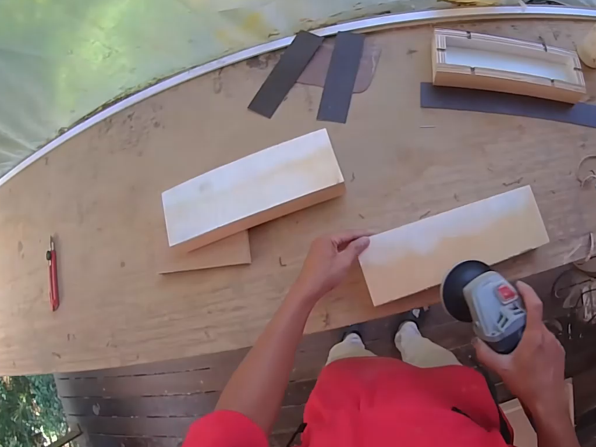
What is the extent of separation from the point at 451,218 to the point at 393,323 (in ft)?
3.013

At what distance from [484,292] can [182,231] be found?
459 mm

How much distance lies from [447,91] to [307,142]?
272mm

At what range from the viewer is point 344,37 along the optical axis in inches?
24.31

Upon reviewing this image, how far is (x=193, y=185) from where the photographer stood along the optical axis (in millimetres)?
576

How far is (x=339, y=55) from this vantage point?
618 mm

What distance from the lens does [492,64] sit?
1.710 ft

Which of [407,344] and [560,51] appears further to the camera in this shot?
[407,344]

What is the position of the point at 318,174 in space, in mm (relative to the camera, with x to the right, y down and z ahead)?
(30, -73, 537)

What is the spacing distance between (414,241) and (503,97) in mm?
333

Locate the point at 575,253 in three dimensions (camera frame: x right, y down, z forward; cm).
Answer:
(47.8, 5.0, 48.4)

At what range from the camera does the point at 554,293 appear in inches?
46.06

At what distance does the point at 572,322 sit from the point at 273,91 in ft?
4.694

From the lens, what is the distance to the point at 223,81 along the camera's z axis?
0.668 m

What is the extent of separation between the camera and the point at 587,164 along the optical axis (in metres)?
0.496

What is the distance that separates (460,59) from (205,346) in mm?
678

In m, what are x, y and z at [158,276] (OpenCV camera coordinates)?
(-0.267, 0.094, 0.633)

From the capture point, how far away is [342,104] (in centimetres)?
60.8

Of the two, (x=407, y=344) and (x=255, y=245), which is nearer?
(x=255, y=245)

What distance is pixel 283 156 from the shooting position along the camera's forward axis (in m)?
0.551
